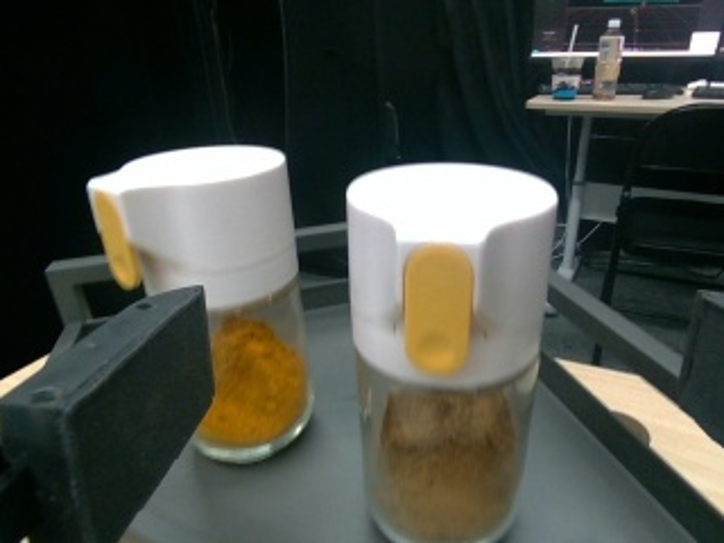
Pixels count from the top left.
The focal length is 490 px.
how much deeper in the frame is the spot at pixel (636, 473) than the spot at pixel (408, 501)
The spot at pixel (636, 473) is 1.5 inches farther back.
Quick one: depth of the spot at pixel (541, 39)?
It's roughly 67.7 inches from the lens.
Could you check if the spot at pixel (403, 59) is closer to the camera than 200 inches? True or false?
true
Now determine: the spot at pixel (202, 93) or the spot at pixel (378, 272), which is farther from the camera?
I think the spot at pixel (202, 93).
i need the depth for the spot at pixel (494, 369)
About 5.4 inches from the camera.
